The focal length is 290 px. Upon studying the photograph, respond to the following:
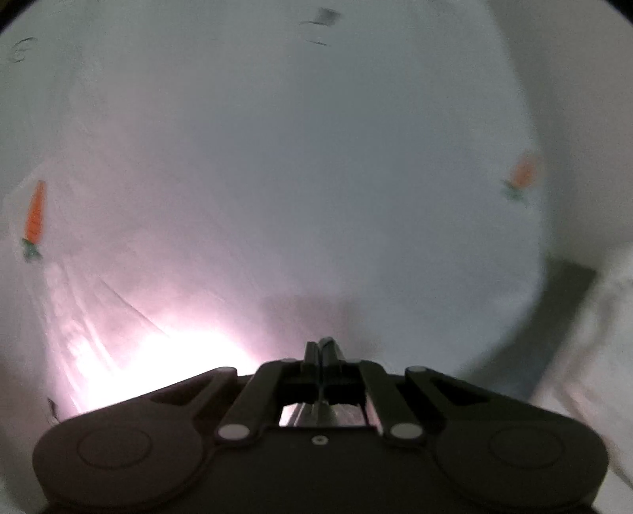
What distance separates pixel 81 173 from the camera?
15.9 cm

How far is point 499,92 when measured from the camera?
25.0cm

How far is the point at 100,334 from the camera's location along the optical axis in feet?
0.645

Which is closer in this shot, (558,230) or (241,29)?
(241,29)

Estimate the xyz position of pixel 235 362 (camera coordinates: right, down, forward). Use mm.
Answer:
(-78, 79, 247)

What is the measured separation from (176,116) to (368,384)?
0.698 ft

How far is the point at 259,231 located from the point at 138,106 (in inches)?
5.51

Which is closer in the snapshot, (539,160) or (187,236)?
(187,236)

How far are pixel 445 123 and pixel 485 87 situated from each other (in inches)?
3.46

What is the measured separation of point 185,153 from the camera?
0.608ft

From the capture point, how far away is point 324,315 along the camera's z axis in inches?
10.28

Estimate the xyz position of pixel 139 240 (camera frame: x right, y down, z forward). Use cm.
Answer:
(-13.8, -2.5, 19.0)

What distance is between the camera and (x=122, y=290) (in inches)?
7.68

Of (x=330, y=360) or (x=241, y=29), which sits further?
(x=241, y=29)

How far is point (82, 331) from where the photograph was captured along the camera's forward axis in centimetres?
19.0

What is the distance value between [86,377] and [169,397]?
23.7cm

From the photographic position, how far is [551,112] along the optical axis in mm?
265

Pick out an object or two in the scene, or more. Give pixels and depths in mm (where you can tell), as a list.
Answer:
- dark grey strip [554, 308]
- white garment [297, 178]: 217 mm
